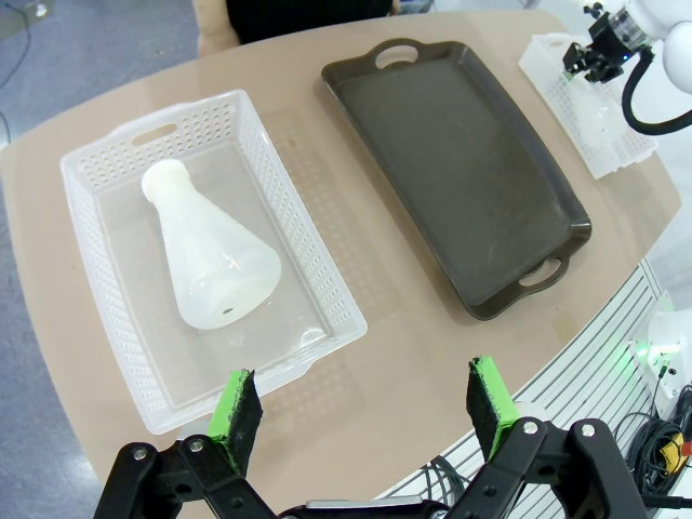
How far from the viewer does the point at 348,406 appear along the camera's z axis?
394mm

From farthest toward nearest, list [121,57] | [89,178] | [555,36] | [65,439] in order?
[121,57]
[65,439]
[555,36]
[89,178]

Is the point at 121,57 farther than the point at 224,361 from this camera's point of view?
Yes

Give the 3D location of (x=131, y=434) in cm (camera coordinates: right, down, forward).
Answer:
(-21.8, 17.2, 33.1)

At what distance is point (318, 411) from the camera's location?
0.385m

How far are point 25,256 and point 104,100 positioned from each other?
0.747 ft

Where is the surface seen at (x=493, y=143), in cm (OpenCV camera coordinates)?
(22.1, -18.2, 54.1)

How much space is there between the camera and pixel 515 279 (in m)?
0.485

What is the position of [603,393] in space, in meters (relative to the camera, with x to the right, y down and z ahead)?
(0.525, 0.262, 0.647)

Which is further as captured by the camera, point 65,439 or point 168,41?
point 168,41

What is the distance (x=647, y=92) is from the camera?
0.942 m

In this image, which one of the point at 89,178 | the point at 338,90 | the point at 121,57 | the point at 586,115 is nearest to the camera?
the point at 89,178

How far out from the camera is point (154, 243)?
1.276 ft

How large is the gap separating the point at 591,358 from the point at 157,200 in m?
0.776

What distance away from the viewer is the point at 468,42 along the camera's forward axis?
1.997 feet

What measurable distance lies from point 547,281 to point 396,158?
0.827 feet

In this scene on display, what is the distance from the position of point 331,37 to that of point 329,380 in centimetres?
48.7

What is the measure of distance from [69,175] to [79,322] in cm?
15.4

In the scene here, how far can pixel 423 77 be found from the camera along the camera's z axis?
0.547 m

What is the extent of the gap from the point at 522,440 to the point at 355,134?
0.456 m

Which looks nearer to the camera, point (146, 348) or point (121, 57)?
point (146, 348)

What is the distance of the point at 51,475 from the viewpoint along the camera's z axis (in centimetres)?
88.3

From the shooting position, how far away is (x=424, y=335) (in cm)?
43.6
